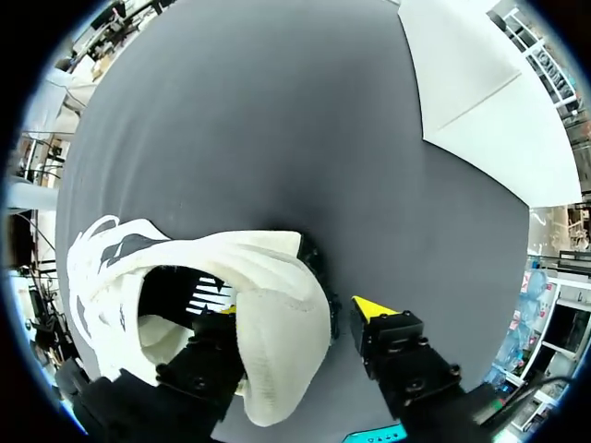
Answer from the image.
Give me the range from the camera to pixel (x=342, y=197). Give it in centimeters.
15.8 centimeters

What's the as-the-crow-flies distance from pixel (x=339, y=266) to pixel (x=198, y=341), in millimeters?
120 millimeters

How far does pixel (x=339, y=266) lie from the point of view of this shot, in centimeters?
15.7 centimeters

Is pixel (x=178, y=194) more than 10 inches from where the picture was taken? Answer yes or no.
no

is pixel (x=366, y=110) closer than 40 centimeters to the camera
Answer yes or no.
yes

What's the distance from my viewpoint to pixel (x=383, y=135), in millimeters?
162 millimeters

